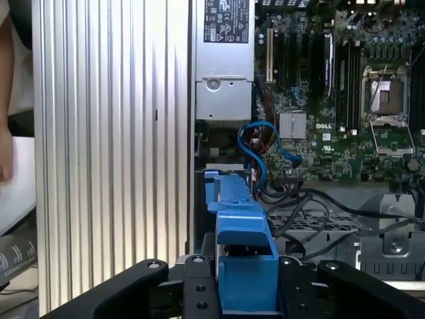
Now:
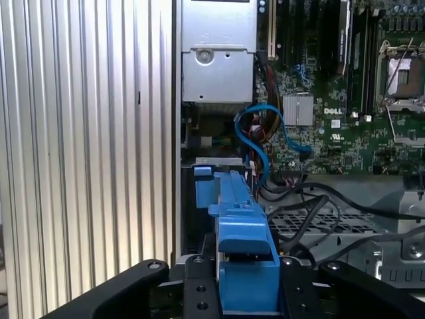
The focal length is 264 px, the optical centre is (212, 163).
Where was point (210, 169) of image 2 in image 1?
[217, 173]
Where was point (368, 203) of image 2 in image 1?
[356, 206]
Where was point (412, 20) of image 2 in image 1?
[390, 49]
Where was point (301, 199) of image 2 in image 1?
[297, 202]
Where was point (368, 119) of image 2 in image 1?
[354, 133]
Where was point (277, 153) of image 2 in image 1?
[275, 162]
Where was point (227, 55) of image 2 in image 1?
[231, 83]
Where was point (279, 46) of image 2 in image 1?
[276, 71]
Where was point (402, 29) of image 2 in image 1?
[381, 56]
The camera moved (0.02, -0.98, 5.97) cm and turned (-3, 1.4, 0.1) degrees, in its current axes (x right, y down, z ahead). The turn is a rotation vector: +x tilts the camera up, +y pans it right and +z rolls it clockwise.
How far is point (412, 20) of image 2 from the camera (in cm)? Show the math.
Match in image 1: (390, 49)
Lens distortion: small
Corrected for the turn = (390, 49) rotated by (3, -1.4, -0.1) degrees = (385, 34)
Parallax in x = 385 - 412 = -27 px
Pixels from centre = 385 - 212 = 173 px
Depth = (focal length * move right - pixels from centre * move ahead) / parallax = (264 * 0.02 - 173 * 5.97) / (-27) = (5.28 - 1032.81) / (-27) = -1027.53 / (-27) = 38.1 cm
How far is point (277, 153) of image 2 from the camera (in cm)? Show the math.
Match in image 1: (275, 162)
Lens distortion: small
Corrected for the turn = (275, 162) rotated by (3, -1.4, -0.1) degrees = (268, 148)
Parallax in x = 268 - 277 = -9 px, too small to triangulate
Estimated depth ≈ 38.4 cm
